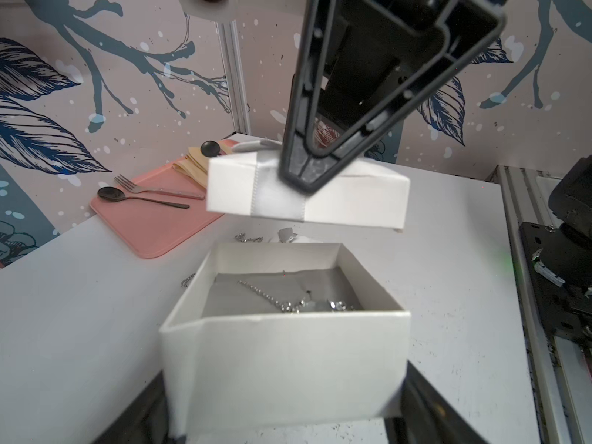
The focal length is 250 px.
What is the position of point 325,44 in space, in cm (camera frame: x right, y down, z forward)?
(1.0, -5.5, 8.2)

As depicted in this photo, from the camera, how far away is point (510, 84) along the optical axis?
19.90 inches

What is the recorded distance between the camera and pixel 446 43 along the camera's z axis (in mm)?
80

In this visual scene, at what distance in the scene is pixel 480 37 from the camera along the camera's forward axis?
79mm

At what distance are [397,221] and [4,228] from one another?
619mm

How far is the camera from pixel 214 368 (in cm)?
6.9

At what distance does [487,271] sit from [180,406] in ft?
1.409

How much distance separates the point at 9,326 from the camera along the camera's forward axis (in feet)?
1.035

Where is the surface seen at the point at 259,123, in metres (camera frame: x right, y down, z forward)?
(-0.123, -0.309, 0.828)

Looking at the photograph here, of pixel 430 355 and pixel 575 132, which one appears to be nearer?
pixel 430 355

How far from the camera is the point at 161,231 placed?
1.458 feet

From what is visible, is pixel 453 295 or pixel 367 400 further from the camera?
pixel 453 295

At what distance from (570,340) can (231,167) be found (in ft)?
1.355

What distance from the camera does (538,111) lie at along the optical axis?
0.511 m

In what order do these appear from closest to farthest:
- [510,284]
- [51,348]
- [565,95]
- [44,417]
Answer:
[44,417], [51,348], [510,284], [565,95]

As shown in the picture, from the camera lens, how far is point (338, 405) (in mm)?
75

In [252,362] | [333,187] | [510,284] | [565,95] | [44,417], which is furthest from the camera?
[565,95]

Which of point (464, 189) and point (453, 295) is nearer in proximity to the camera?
point (453, 295)

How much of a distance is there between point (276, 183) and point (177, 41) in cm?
70.5

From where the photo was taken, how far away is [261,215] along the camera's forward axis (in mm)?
96

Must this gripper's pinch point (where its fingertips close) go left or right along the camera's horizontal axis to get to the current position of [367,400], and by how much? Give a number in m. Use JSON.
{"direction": "right", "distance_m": 0.025}

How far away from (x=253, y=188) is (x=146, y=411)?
0.228 ft

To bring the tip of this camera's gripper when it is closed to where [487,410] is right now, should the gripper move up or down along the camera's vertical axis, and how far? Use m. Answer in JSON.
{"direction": "down", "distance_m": 0.118}

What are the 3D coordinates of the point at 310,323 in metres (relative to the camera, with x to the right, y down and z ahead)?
(0.004, 0.026, 0.071)

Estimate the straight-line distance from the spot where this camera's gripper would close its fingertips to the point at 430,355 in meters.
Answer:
0.258

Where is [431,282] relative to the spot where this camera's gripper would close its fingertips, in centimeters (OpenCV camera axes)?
(19.0, 3.0, 25.9)

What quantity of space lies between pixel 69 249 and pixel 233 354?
0.512 meters
